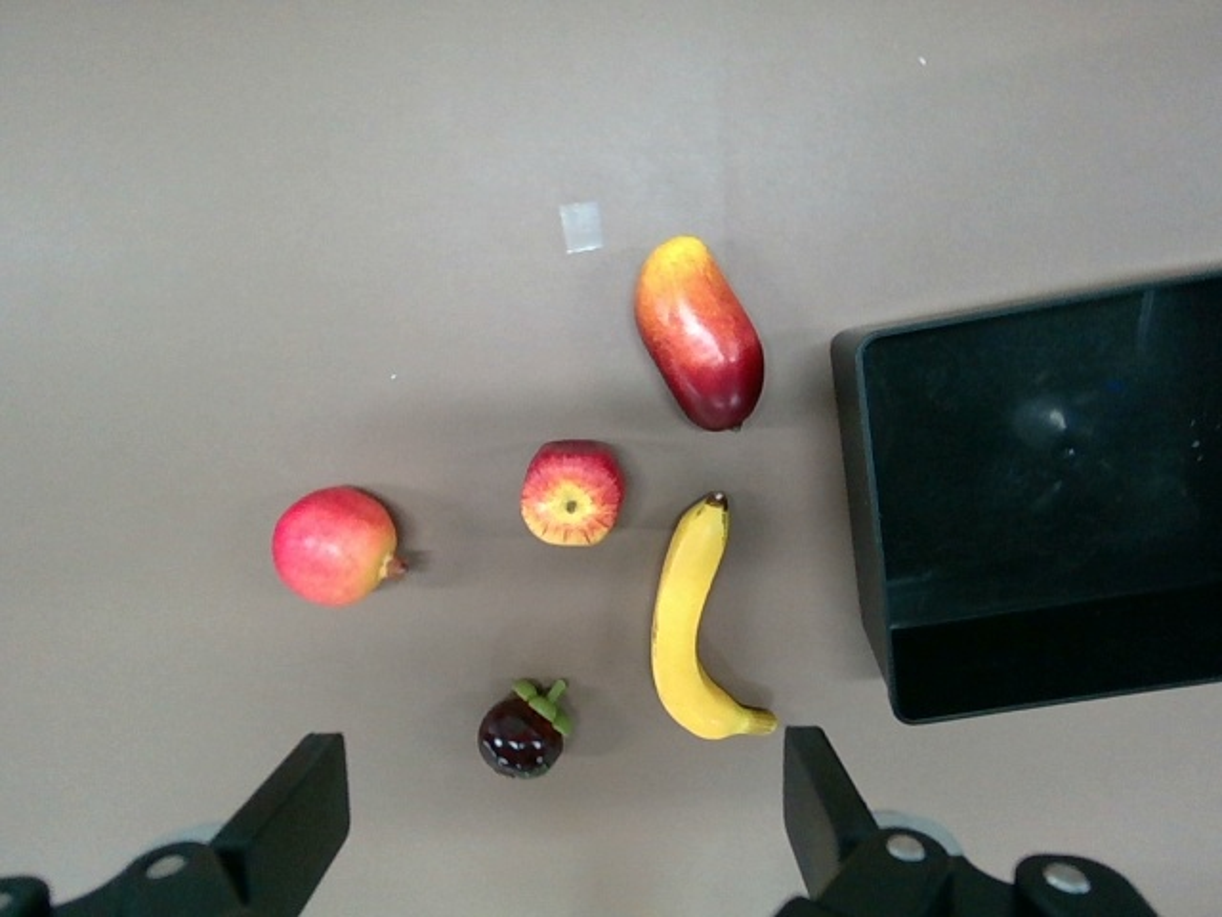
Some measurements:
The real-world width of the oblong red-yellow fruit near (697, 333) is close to 6.1 centimetres.
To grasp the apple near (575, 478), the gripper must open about 6.3 centimetres.
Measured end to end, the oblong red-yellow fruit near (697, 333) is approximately 11.7 centimetres.
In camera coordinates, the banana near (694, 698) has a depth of 52.4 centimetres.
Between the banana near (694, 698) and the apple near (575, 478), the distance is 18.8 centimetres.
